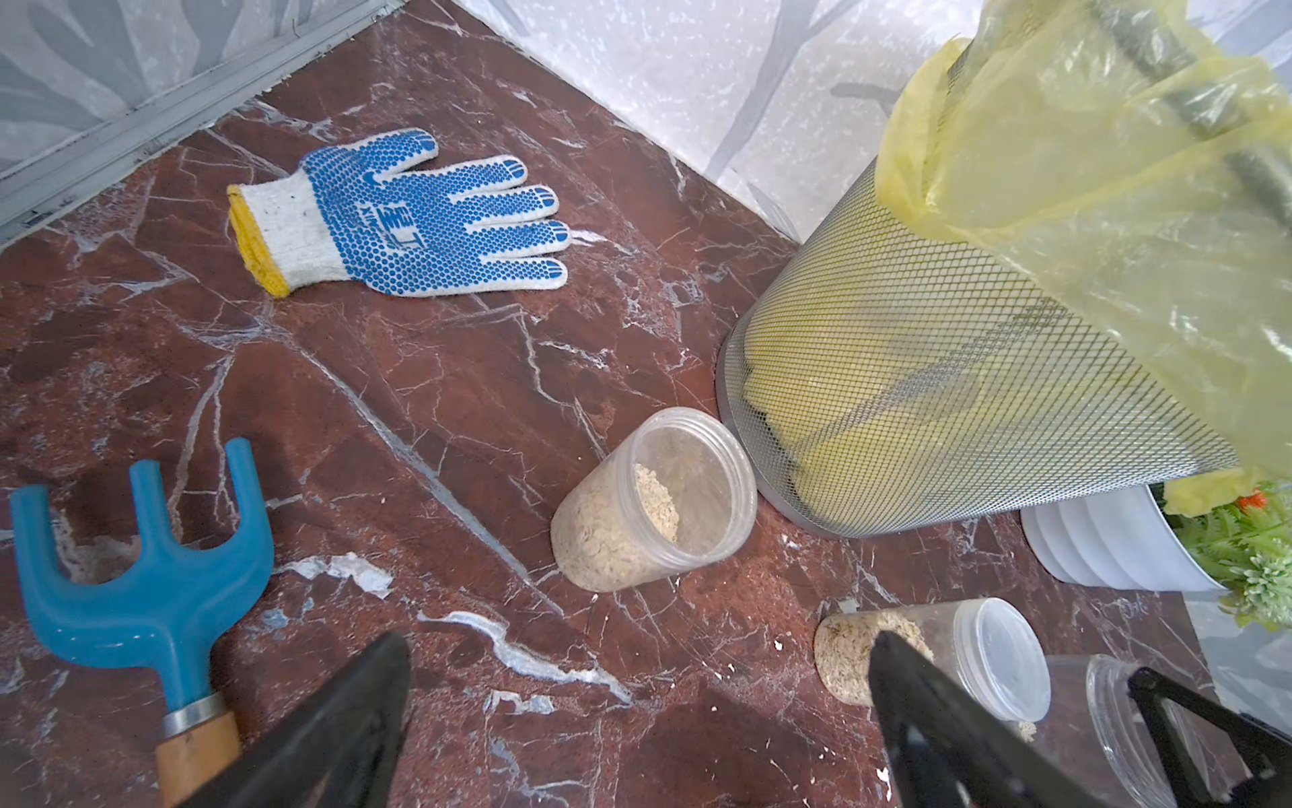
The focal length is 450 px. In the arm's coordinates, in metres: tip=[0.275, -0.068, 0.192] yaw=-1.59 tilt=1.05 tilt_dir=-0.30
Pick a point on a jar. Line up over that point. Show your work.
Jar: pixel (688, 450)
Going straight down, the gripper lands at: (493, 669)
Offset right in the picture ≈ 0.056 m
Offset up in the picture ≈ 0.082 m
Picture right, in the arm's axes = (cos(yaw), sin(yaw)) = (cos(-1.59), sin(-1.59)) = (-0.019, -1.000)
Picture up, in the arm's axes = (-sin(yaw), cos(yaw)) = (1.000, -0.019)
Move = offset right × picture right + offset up × picture up = 0.056 × (-0.019, -1.000) + 0.082 × (1.000, -0.019) = (0.081, -0.058) m
New position = tip + move = (0.275, -0.068) + (0.081, -0.058) = (0.356, -0.126) m
Length of the move = √(0.081² + (-0.058)²) = 0.100 m
Lined up to begin with (within 0.02 m)? 0.100 ≥ 0.02, so no
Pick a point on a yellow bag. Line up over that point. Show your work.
Yellow bag: pixel (1097, 155)
Going straight down, the gripper lands at: (493, 669)
Offset right in the picture ≈ 0.122 m
Offset up in the picture ≈ 0.129 m
Picture right, in the arm's axes = (cos(yaw), sin(yaw)) = (cos(-1.59), sin(-1.59)) = (-0.019, -1.000)
Picture up, in the arm's axes = (-sin(yaw), cos(yaw)) = (1.000, -0.019)
Move = offset right × picture right + offset up × picture up = 0.122 × (-0.019, -1.000) + 0.129 × (1.000, -0.019) = (0.127, -0.124) m
New position = tip + move = (0.275, -0.068) + (0.127, -0.124) = (0.402, -0.192) m
Length of the move = √(0.127² + (-0.124)²) = 0.177 m
Lined up to begin with (within 0.02 m)? 0.177 ≥ 0.02, so no
